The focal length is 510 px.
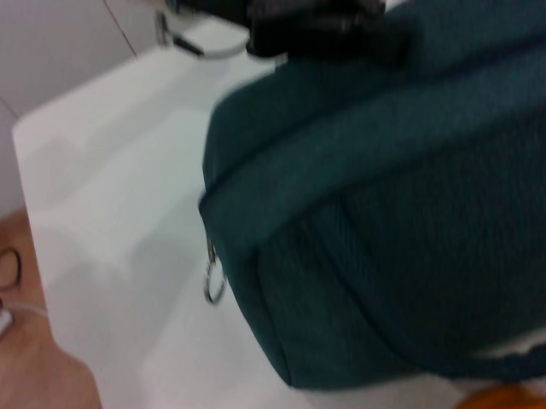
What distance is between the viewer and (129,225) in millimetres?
462

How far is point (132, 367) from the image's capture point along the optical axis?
37.4 centimetres

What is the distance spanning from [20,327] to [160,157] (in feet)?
3.06

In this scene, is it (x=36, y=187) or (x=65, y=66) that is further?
(x=65, y=66)

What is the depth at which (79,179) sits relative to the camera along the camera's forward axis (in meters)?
0.53

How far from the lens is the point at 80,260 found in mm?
452

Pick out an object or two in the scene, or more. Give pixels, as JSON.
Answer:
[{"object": "bag", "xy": [384, 213]}]

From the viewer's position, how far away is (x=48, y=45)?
1219 mm

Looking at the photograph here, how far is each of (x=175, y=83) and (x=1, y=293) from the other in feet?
3.30

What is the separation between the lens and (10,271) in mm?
1366

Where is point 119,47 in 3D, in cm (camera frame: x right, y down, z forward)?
(-39.3, -39.4, 128.8)

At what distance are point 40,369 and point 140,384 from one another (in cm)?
92.4

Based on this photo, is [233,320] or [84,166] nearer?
[233,320]

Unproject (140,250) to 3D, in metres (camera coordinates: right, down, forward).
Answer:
(-0.117, 0.038, 0.439)

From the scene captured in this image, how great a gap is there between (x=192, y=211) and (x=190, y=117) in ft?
0.45

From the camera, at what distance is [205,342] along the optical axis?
376 millimetres

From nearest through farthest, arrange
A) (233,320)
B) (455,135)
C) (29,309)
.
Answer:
(455,135) → (233,320) → (29,309)

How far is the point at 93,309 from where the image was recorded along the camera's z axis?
41.6cm
